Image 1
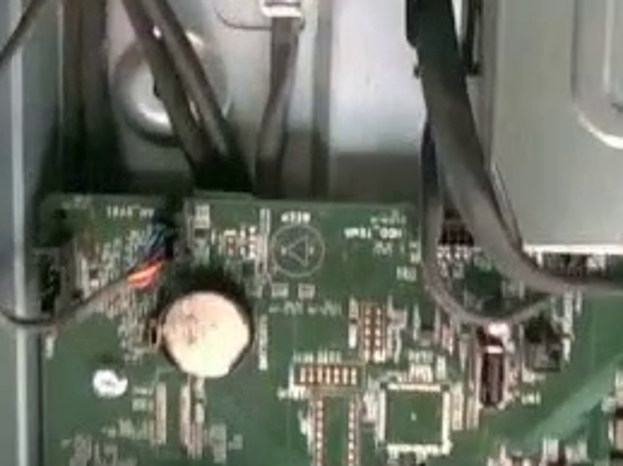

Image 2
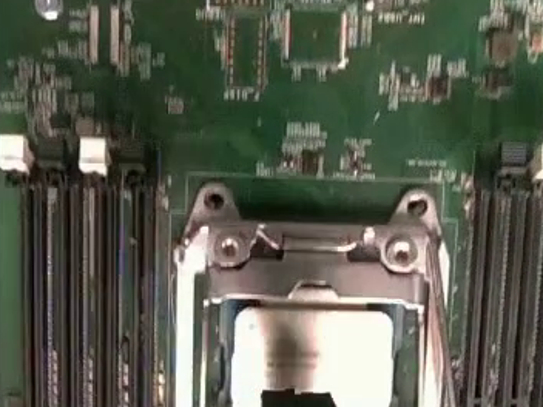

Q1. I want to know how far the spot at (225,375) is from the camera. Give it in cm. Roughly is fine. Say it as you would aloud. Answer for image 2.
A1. Eighteen centimetres

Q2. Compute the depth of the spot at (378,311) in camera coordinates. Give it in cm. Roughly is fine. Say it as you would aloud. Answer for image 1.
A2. Twenty-three centimetres

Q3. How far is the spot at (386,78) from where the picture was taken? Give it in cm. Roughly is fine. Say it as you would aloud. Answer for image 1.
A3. Twenty-three centimetres

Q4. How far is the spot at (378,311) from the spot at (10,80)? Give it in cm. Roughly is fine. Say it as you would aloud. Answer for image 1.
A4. Ten centimetres

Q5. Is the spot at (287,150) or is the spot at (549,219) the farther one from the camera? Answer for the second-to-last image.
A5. The spot at (287,150)

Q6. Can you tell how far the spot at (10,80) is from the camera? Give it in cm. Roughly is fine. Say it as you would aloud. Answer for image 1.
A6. Twenty-one centimetres

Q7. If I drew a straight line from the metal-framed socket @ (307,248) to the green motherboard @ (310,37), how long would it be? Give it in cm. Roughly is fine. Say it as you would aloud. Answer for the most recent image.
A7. Six centimetres

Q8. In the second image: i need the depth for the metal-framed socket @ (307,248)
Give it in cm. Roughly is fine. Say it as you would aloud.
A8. Seventeen centimetres

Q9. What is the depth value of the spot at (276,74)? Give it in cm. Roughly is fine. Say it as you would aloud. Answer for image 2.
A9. Seventeen centimetres

